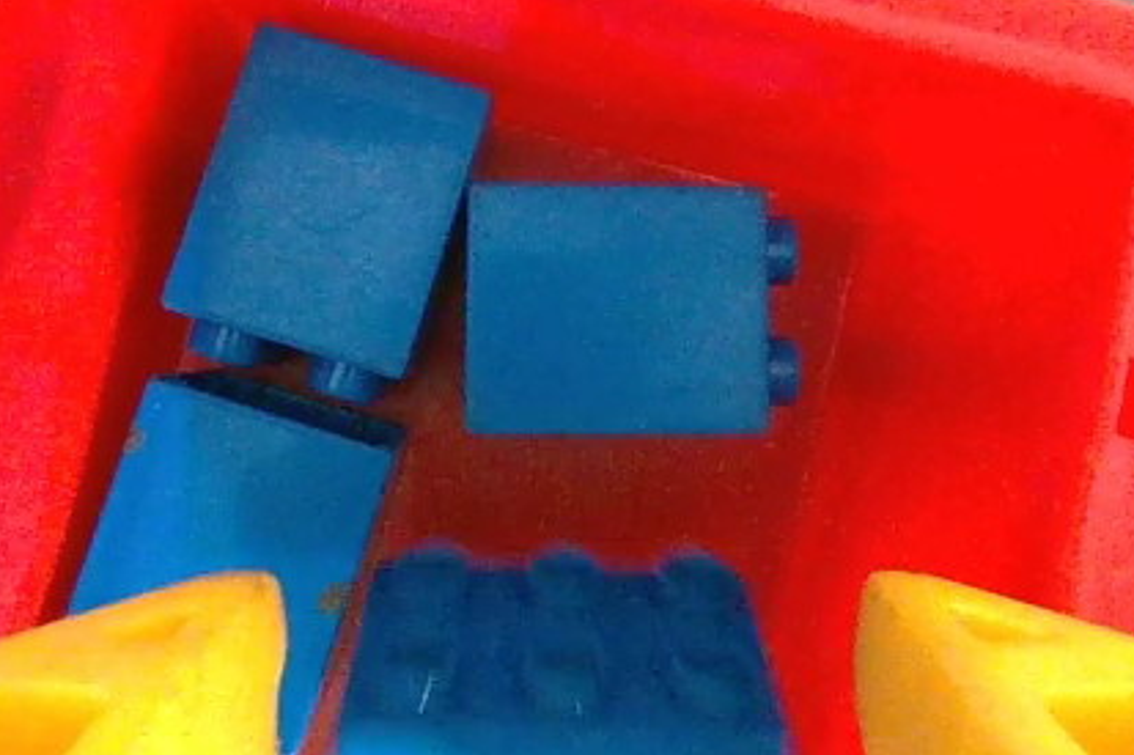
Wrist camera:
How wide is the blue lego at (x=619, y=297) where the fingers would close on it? It measures about 0.038m.
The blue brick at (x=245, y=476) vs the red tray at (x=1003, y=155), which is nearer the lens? Should be the red tray.
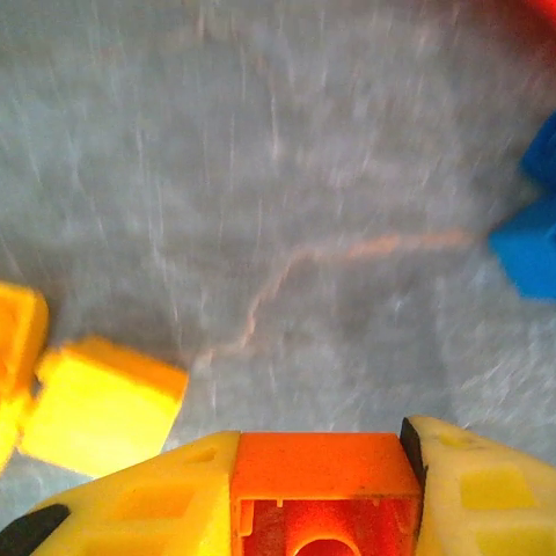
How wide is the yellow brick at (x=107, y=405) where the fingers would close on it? It measures about 0.039m.
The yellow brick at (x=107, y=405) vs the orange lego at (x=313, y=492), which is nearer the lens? Should be the orange lego.
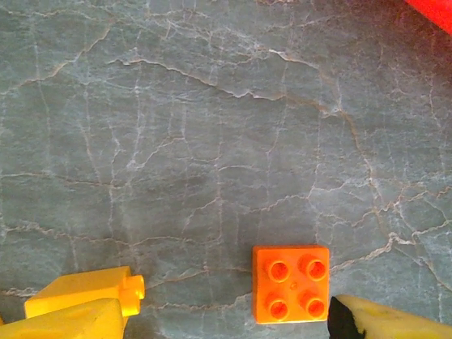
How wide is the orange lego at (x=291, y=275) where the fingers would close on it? It measures about 0.032m.
